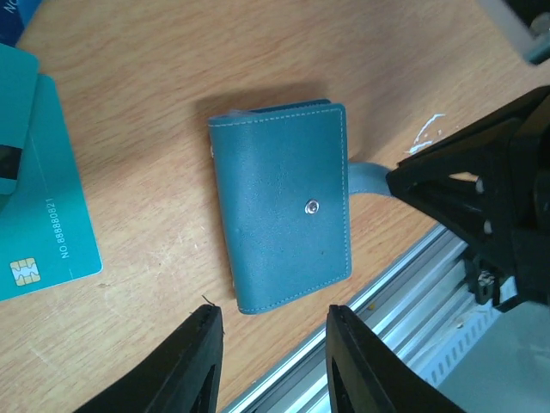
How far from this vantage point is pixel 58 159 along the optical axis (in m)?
0.136

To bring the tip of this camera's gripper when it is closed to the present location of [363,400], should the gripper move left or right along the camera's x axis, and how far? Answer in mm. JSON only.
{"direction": "right", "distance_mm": 17}

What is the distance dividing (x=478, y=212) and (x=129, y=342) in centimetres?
18.7

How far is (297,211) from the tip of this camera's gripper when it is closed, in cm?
8.8

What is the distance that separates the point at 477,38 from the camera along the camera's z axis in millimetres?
256

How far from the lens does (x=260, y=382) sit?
222mm

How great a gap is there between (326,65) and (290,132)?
57 millimetres

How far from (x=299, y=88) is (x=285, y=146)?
42mm

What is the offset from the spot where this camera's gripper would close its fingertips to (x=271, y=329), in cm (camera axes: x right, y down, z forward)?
(-0.1, 4.6, 11.8)

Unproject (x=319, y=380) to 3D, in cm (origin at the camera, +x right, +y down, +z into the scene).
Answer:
(3.4, 12.9, 24.5)

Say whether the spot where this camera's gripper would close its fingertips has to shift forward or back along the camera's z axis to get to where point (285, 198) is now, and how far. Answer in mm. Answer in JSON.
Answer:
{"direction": "forward", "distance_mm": 77}

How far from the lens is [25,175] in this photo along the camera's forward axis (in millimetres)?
132

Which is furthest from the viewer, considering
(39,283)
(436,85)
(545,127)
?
(436,85)

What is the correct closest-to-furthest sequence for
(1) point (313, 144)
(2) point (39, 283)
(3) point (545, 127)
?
(3) point (545, 127) → (2) point (39, 283) → (1) point (313, 144)

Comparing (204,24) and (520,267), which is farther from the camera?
(204,24)

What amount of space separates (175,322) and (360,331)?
13.0 centimetres

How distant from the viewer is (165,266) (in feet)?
0.555

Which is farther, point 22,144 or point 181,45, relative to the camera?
point 181,45

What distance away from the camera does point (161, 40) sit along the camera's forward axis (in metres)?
0.146

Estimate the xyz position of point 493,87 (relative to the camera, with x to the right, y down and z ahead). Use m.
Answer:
(0.186, -0.098, 0.280)

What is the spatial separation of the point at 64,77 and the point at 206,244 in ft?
0.320

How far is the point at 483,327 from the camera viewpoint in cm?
35.0

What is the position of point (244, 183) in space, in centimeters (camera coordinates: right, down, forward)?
(-1.3, -1.0, 16.0)

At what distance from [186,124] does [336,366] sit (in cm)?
12.2

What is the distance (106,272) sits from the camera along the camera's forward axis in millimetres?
155

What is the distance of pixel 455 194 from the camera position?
0.585ft
